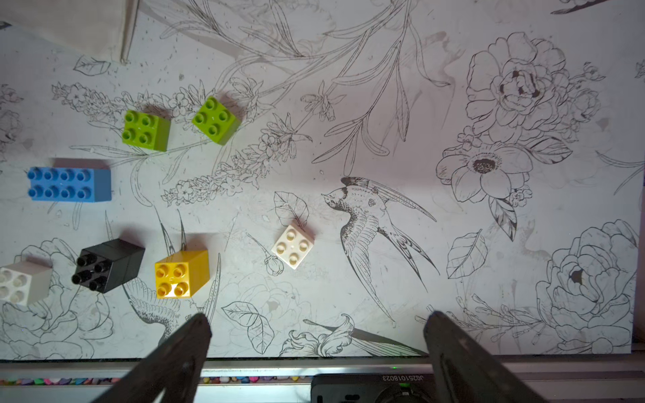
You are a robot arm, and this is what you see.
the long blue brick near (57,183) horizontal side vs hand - left
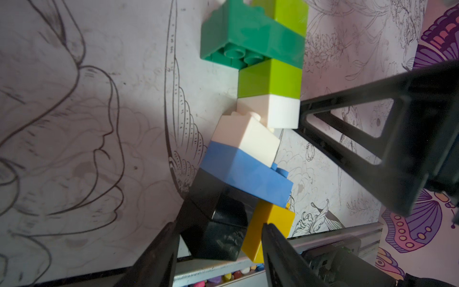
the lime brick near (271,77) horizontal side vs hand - right
